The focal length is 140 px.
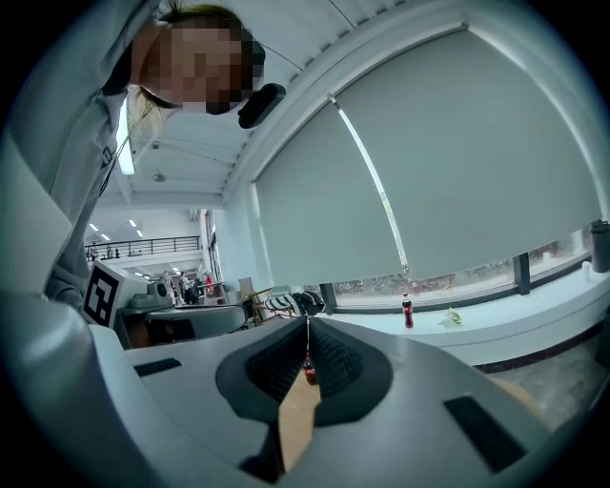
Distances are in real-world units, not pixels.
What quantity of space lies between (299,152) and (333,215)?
0.930 meters

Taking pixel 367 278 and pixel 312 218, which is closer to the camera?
pixel 367 278

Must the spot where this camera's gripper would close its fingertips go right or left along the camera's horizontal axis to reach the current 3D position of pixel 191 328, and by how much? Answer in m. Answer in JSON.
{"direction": "left", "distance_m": 0.105}

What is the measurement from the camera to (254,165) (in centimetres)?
199.0

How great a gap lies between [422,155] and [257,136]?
192.3 centimetres

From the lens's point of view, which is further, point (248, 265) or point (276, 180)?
point (248, 265)

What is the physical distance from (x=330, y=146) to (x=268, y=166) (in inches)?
45.35

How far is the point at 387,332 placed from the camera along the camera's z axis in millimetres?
843

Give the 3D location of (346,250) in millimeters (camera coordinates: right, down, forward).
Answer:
(340, 29, 1250)

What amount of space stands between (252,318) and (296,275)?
0.897 m

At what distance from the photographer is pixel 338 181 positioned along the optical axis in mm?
1231

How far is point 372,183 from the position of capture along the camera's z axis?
1.029 m

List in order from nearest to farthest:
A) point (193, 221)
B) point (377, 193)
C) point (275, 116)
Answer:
point (377, 193) < point (275, 116) < point (193, 221)

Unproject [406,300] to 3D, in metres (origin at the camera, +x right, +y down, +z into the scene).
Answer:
(0.644, 0.352, 0.803)

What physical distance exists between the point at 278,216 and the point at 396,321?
1.750 m

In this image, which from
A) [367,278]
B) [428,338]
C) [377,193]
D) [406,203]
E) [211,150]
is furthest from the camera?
[211,150]

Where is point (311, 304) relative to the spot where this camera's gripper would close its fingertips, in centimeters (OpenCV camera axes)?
(3.4, 45.4, 110.9)

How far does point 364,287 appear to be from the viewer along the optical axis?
52.56 inches

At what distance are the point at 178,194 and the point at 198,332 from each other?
11.463 feet

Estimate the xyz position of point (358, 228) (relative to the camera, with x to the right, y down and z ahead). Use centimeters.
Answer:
(42.1, -15.6, 115.1)

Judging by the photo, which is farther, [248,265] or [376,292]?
[248,265]

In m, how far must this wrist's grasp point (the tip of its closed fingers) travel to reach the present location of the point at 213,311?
0.093

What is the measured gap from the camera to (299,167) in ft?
5.075

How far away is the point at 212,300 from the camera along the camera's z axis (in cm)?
261.9

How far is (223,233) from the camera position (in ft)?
10.466

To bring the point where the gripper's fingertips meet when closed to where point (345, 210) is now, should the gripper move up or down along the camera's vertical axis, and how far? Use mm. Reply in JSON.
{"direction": "up", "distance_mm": 376}

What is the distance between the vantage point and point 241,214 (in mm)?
2318
